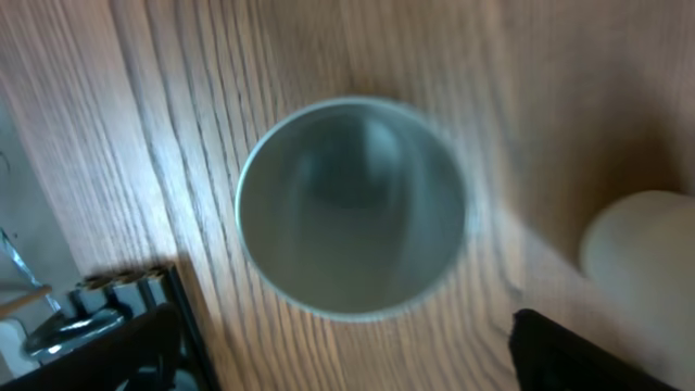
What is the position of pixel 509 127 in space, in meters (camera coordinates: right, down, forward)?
(0.086, -0.037, 0.188)

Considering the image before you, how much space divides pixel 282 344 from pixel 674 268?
0.686ft

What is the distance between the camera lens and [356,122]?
184mm

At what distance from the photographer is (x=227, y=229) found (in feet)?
0.668

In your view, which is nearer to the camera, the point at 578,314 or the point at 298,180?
the point at 298,180

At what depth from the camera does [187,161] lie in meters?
0.192

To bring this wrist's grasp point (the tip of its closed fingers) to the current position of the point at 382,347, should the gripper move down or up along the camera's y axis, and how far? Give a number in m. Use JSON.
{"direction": "down", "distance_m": 0.063}

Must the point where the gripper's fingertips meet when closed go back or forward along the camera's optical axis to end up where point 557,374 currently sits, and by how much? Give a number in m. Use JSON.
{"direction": "back", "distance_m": 0.020}

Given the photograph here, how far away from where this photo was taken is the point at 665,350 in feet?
0.755

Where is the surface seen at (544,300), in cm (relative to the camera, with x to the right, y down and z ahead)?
(12.2, 6.4, 21.9)

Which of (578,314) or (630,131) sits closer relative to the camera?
(630,131)

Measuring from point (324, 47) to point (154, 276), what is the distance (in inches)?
6.14

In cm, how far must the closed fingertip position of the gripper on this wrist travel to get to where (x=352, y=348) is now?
14.7

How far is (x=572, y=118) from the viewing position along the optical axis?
7.36 inches

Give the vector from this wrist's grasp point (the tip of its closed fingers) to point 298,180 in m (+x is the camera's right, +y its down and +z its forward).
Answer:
(-0.027, -0.042, 0.095)

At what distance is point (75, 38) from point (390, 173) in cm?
17.3

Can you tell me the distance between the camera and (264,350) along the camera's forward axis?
0.228m

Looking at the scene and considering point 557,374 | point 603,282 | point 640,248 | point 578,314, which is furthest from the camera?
point 578,314

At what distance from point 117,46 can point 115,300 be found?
0.137m

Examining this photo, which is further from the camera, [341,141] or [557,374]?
[341,141]

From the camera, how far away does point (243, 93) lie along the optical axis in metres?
0.182

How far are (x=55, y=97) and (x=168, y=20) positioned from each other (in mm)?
74

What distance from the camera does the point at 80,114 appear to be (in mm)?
184

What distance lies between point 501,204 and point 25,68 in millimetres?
262

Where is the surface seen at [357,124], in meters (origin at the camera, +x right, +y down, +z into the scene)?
(0.004, -0.038, 0.184)

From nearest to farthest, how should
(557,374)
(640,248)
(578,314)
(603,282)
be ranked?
1. (557,374)
2. (640,248)
3. (603,282)
4. (578,314)

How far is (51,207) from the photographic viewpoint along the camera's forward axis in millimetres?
199
